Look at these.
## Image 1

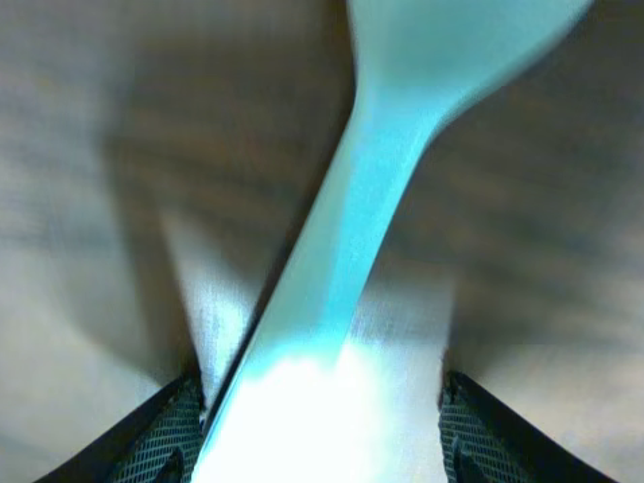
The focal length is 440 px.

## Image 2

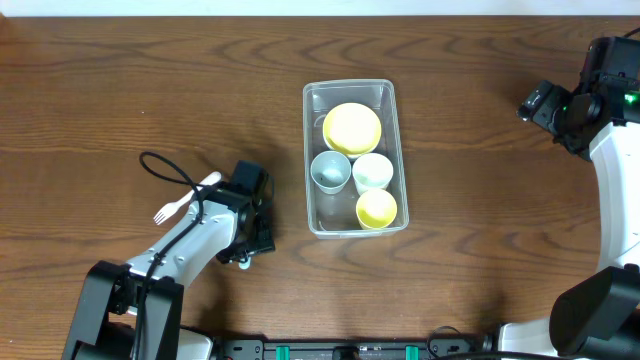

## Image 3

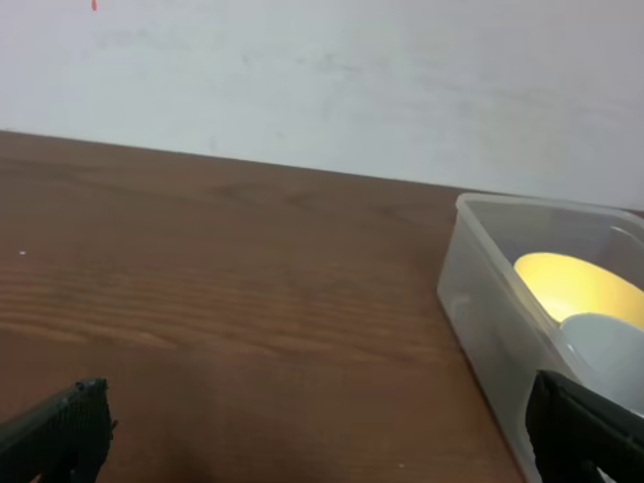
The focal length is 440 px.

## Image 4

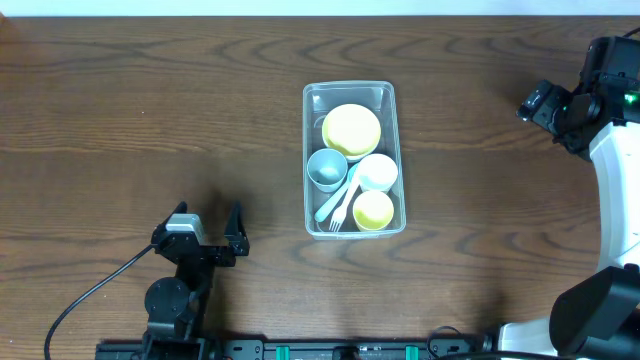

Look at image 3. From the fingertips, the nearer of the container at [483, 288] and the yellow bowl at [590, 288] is the container.
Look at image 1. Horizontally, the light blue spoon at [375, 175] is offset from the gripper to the right.
